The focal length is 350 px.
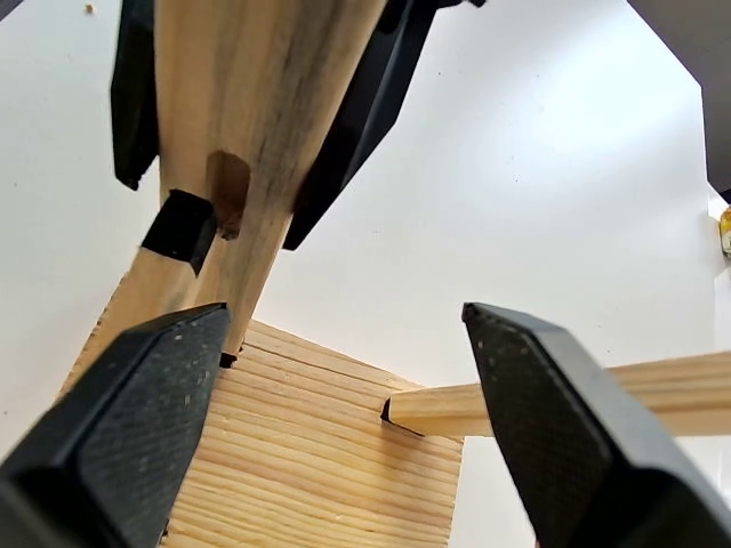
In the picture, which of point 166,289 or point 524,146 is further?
point 524,146

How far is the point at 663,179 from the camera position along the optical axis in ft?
1.494

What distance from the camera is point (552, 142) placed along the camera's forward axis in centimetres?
37.8

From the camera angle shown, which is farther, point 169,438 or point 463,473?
point 463,473

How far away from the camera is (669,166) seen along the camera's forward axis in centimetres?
47.2

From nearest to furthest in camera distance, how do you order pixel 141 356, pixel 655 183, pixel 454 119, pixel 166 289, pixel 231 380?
pixel 141 356, pixel 166 289, pixel 231 380, pixel 454 119, pixel 655 183

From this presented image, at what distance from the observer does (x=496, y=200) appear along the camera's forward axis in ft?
1.069

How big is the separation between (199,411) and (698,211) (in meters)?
0.654

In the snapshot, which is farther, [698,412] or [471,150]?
[471,150]

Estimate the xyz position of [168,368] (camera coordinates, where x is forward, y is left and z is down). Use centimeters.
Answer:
(7.0, 3.8, 1.5)

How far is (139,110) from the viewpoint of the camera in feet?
0.280

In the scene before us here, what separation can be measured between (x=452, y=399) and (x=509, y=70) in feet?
1.209

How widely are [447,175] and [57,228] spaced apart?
27.9 cm

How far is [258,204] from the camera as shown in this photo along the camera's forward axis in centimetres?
10.0

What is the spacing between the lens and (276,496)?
18.7cm

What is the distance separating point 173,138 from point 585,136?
465 mm

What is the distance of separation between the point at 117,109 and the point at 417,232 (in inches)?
8.79

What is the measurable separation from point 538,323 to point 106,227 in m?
0.224

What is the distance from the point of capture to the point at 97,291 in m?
0.189

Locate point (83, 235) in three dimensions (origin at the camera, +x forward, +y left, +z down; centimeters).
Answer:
(19.2, 15.3, -3.2)

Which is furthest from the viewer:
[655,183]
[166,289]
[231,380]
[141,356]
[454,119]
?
[655,183]

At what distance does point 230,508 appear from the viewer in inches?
7.01

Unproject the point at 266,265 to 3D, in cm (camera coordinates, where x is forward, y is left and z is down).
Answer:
(12.5, 3.4, -1.0)
